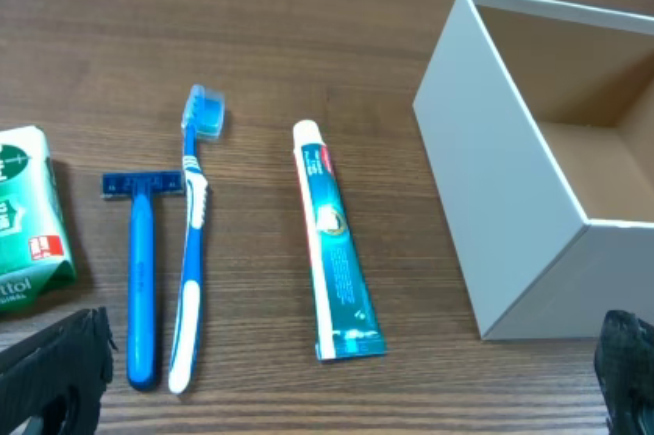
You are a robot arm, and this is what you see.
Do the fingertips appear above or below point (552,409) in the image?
above

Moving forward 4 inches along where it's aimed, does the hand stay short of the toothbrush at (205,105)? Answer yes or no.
yes

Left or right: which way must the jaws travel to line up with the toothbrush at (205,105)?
left

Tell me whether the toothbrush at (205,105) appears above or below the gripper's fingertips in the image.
above

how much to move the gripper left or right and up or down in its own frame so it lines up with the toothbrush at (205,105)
3.8 inches left and 1.6 inches down

